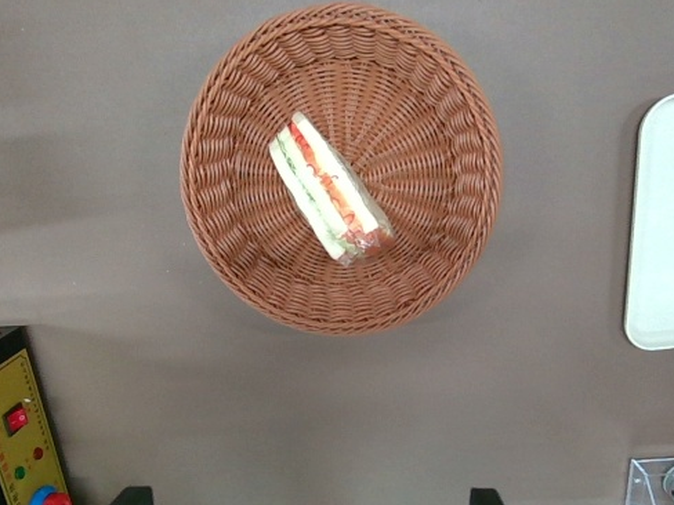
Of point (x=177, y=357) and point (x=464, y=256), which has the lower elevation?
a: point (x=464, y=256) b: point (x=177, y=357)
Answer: b
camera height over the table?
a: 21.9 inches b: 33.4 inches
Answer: a
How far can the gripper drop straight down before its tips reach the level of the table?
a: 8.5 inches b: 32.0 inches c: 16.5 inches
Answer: c
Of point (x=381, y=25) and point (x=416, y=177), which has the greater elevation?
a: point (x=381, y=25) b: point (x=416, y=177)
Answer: a
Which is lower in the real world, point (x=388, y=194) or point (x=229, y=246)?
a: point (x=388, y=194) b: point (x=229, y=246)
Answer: a
